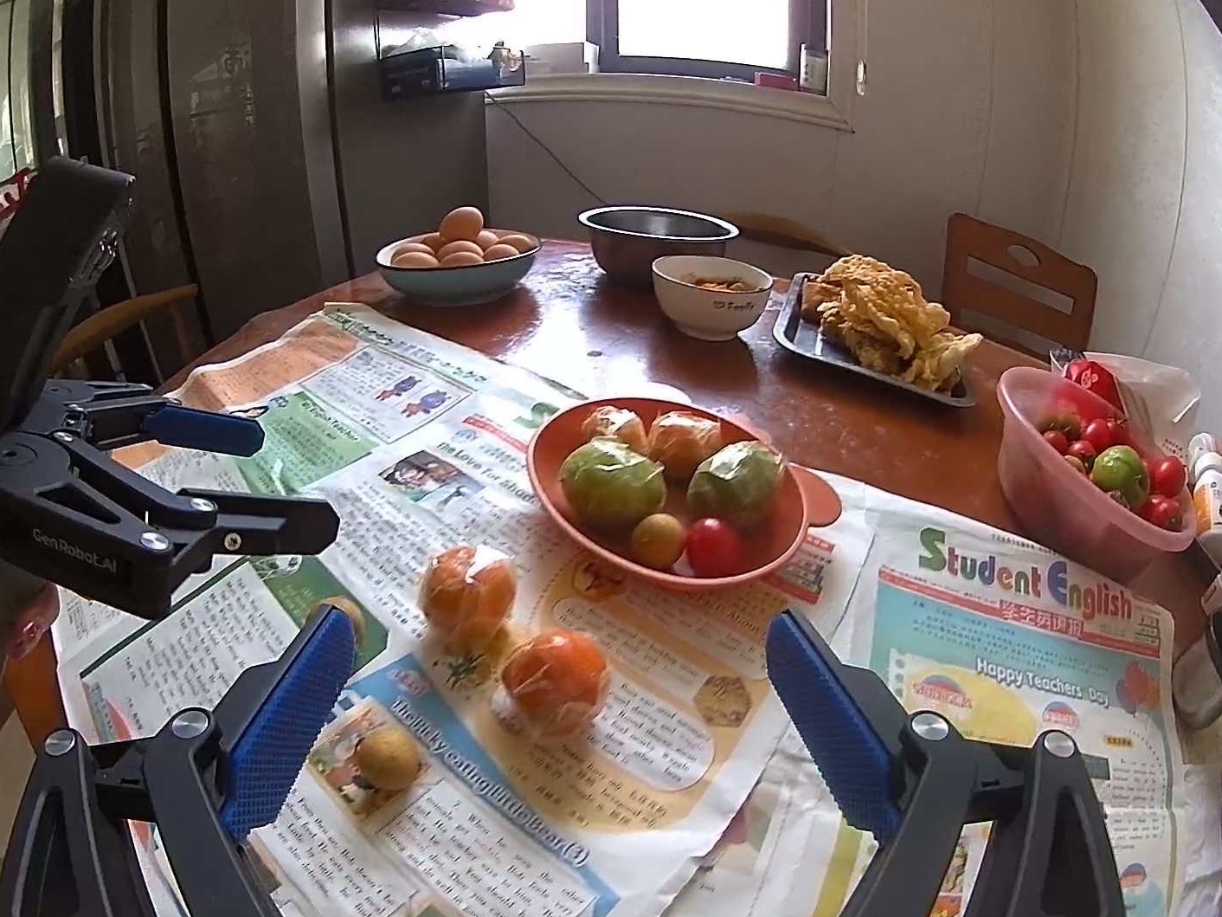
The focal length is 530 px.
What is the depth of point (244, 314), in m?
1.00
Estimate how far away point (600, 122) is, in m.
1.10
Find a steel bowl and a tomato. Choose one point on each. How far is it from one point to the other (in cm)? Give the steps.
Steel bowl: at (630, 239), depth ≈ 51.7 cm
Tomato: at (711, 540), depth ≈ 23.1 cm
Offset across the image ≈ 27.3 cm
Depth offset = 51.7 − 23.1 = 28.6 cm
Distance = √(offset across the image² + depth offset²) = √(27.3² + 28.6²) = 39.5 cm
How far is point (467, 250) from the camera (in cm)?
54.0
